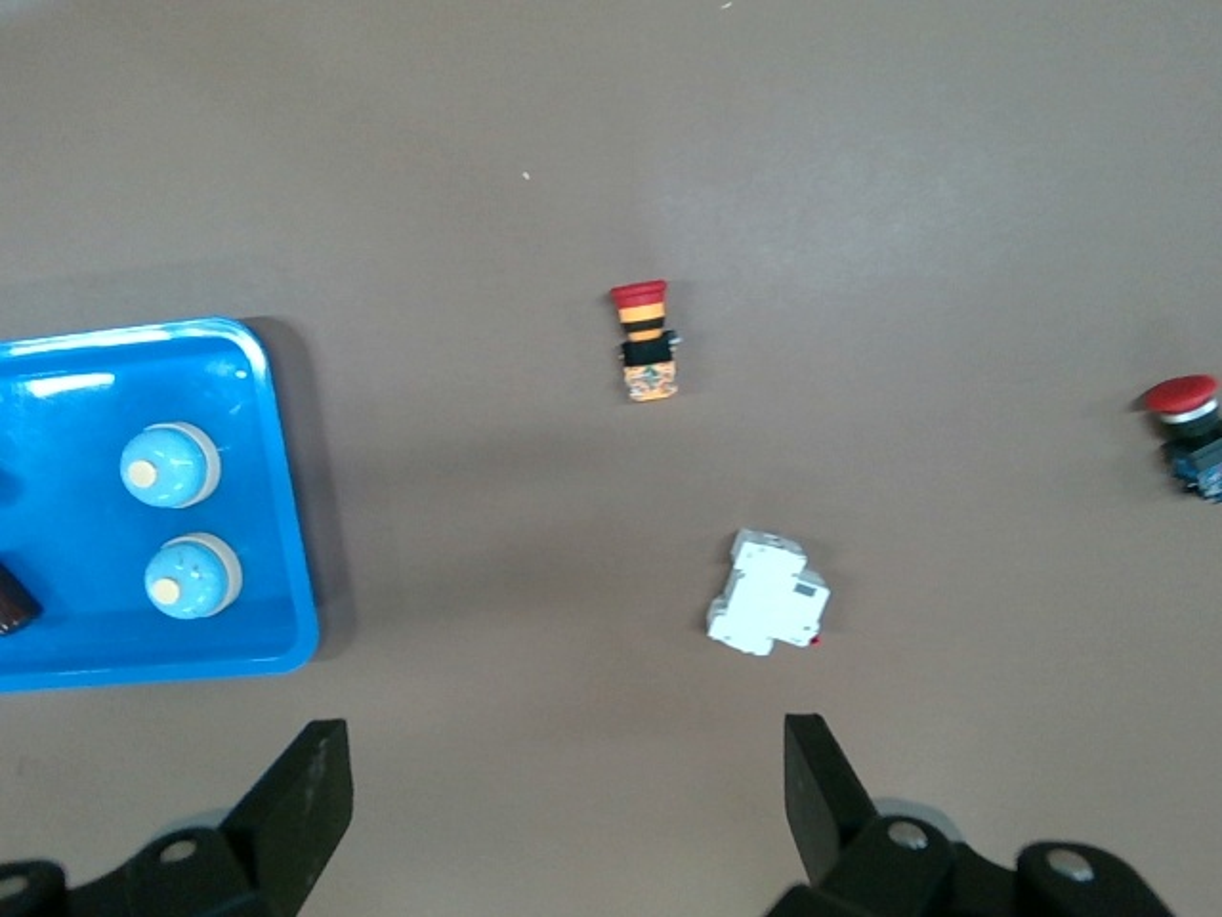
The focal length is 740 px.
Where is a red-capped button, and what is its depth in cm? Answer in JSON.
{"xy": [1188, 402], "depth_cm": 45.9}
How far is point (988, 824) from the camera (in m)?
0.56
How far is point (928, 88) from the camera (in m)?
0.47
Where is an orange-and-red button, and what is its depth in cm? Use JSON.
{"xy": [648, 344], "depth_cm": 48.5}
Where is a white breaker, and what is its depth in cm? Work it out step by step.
Position in the image: (768, 595)
Edges: (751, 653), (793, 541)
Size in the image = sqrt((793 - 751)^2 + (653 - 541)^2) = 120 px
Physical size ≈ 8.3 cm
Distance from the camera = focal length * physical size / size in the image = 740 * 8.3 / 120 = 51.2 cm
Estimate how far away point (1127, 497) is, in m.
0.50
